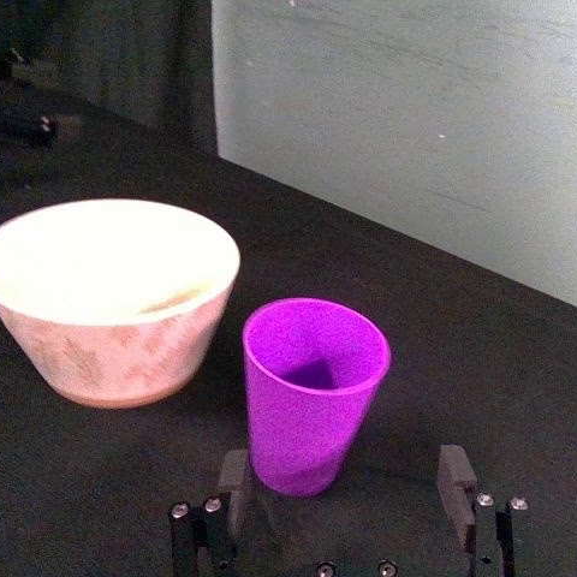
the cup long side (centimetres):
10
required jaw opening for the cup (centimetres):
6
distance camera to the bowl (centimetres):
32
